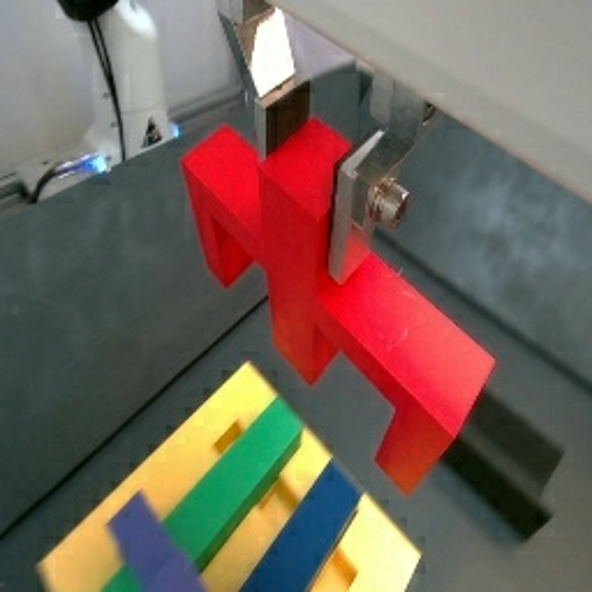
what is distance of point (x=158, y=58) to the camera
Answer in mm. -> 548 mm
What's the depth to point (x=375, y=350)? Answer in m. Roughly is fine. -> 0.13 m
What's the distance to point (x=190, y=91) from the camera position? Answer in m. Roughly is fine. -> 1.01 m
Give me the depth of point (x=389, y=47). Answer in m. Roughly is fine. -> 0.07 m
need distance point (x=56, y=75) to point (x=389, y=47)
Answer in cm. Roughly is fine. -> 96 cm
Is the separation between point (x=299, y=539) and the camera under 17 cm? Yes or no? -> no
